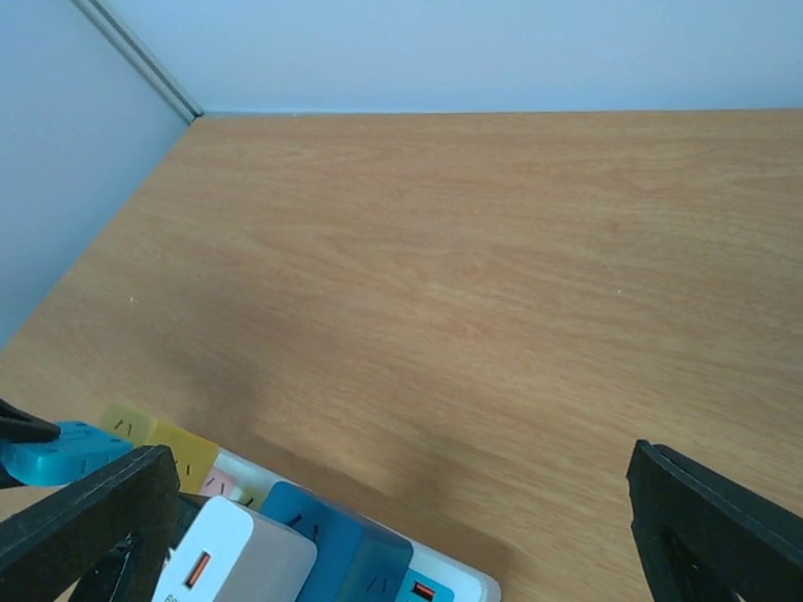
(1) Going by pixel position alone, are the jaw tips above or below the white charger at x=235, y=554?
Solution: Above
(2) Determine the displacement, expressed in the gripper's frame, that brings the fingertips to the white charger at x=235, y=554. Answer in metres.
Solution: Left: 0.060 metres, down: 0.090 metres and forward: 0.048 metres
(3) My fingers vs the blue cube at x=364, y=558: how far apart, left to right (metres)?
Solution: Left: 0.016 metres
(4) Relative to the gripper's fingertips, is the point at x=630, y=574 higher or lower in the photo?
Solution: Lower
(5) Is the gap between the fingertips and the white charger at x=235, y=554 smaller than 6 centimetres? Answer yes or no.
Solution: No
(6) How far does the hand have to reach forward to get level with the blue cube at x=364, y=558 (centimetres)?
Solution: Roughly 7.4 centimetres
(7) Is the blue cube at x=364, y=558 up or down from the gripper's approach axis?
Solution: Down
